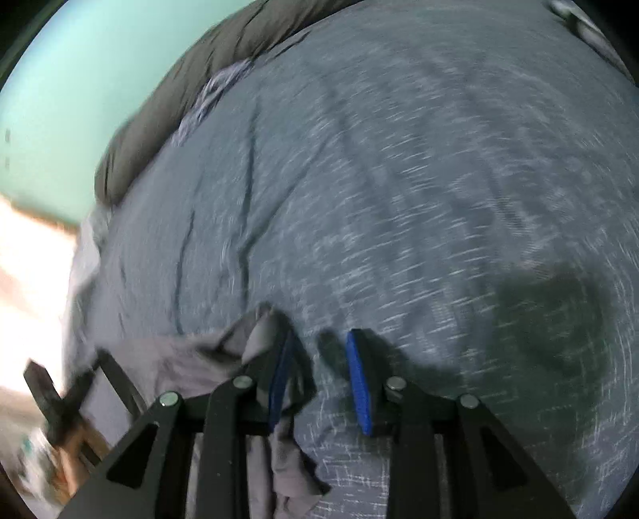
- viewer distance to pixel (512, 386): 8.1 cm
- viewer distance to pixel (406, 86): 16.1 cm
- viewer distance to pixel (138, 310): 32.2 cm
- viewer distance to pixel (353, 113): 18.4 cm
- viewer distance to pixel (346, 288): 14.3 cm
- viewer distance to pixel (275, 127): 24.9 cm
